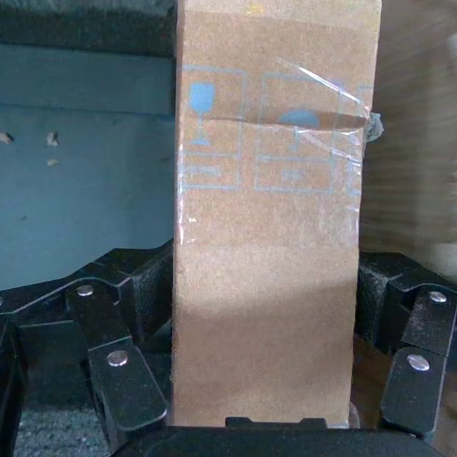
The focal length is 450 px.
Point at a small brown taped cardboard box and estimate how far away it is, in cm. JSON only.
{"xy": [277, 39], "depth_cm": 11.4}
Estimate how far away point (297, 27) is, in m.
0.114
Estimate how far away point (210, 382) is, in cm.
12.3
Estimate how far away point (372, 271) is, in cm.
12.4
